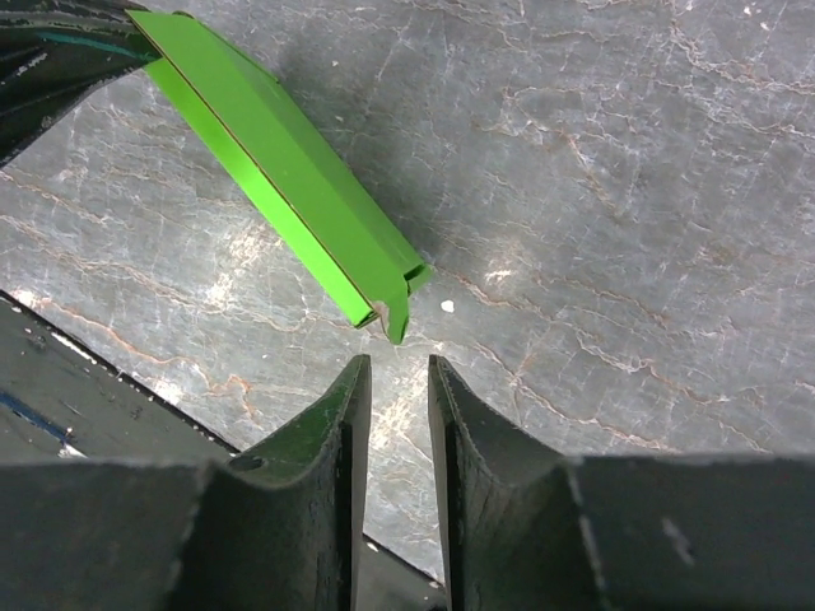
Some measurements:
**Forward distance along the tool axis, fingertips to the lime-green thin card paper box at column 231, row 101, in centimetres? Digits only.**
7.8

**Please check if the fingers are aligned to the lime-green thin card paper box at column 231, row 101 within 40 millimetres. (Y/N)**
N

